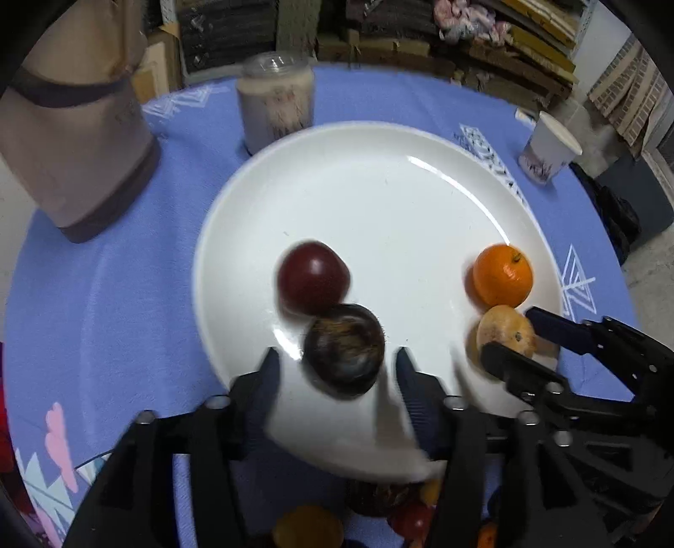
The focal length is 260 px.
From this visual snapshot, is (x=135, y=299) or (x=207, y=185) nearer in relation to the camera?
(x=135, y=299)

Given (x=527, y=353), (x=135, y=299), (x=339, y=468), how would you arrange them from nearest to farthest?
(x=339, y=468), (x=527, y=353), (x=135, y=299)

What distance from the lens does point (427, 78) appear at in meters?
0.324

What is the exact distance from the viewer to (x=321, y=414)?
0.125 m

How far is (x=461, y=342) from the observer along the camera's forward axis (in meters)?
0.156

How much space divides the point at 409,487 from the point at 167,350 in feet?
0.551

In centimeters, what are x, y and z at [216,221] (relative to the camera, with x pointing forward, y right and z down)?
(14.1, -7.4, -4.0)

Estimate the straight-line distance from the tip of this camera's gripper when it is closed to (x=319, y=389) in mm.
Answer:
24

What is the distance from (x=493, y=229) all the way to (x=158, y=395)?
28.4 centimetres

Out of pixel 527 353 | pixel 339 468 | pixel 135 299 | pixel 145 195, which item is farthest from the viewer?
pixel 145 195

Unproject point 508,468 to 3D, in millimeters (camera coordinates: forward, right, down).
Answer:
(49, 50, 53)

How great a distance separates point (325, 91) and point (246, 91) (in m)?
0.167

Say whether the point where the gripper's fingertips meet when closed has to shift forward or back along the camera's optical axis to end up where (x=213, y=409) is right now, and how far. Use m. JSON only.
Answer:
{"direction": "back", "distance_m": 0.063}

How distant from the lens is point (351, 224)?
0.181 meters

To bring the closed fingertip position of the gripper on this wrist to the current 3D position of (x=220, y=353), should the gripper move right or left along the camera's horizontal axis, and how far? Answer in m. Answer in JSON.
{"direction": "left", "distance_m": 0.057}

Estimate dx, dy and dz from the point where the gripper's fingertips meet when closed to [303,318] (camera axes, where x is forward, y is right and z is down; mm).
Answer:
(20, -20, -16)

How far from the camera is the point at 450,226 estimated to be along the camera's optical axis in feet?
0.623

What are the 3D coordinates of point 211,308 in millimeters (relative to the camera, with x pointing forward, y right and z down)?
(124, -66, 11)

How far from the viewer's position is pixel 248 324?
139 mm

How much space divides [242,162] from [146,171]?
0.343 feet

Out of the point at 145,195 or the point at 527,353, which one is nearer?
the point at 527,353

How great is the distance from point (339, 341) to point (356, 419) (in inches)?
1.84

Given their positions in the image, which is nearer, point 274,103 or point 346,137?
point 274,103

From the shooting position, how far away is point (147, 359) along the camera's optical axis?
0.135 metres

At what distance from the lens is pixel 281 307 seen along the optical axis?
0.151 meters

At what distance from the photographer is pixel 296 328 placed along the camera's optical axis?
5.83 inches

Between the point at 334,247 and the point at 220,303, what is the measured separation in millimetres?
82
